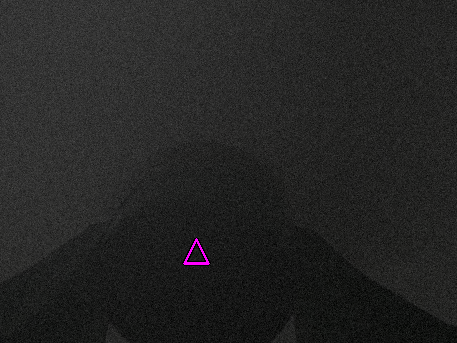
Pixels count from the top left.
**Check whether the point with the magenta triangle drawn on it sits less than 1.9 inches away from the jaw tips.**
yep

